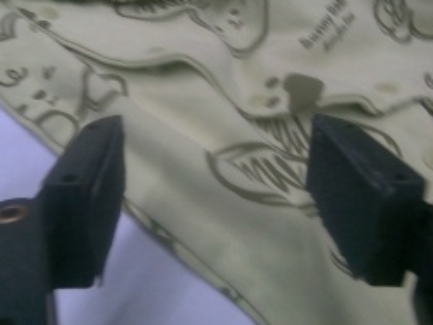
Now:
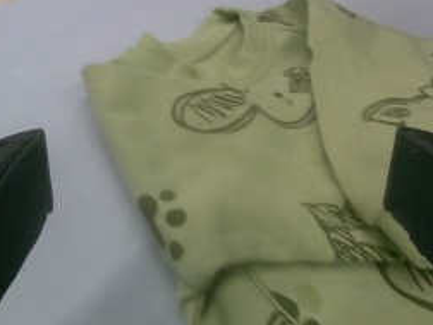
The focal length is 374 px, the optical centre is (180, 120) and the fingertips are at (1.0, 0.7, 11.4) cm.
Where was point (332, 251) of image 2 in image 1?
out of view
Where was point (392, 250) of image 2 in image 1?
out of view
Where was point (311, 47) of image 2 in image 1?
out of view
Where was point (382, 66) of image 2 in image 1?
out of view
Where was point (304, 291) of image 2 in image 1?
[46, 10]
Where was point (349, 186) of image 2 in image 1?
out of view
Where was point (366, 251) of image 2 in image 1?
out of view
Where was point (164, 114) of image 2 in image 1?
out of view
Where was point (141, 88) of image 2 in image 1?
out of view
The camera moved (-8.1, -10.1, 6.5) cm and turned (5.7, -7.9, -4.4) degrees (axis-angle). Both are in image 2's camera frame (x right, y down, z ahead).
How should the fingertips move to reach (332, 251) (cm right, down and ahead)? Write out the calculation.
Match in image 1: out of view, so can't triangulate
Estimated depth: about 14.1 cm
Right of the camera = (x - centre x) * depth / focal length = (332 - 180) * 14.1 / 374 = 5.7 cm
Down from the camera = (y - centre y) * depth / focal length = (251 - 120) * 14.1 / 374 = 4.9 cm
From the fingertips = (right, down, depth) - fingertips = (5.7, 4.9, 14.1) - (1.0, 0.7, 11.4) = (4.7, 4.2, 2.7) cm
Between the fingers? no
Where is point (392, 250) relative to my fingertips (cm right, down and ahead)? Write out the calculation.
Match in image 1: out of view, so can't triangulate
Estimated depth: about 14.3 cm
Right of the camera = (x - centre x) * depth / focal length = (392 - 180) * 14.3 / 374 = 8.1 cm
Down from the camera = (y - centre y) * depth / focal length = (250 - 120) * 14.3 / 374 = 5.0 cm
From the fingertips = (right, down, depth) - fingertips = (8.1, 5.0, 14.3) - (1.0, 0.7, 11.4) = (7.1, 4.3, 2.9) cm
Between the fingers? no
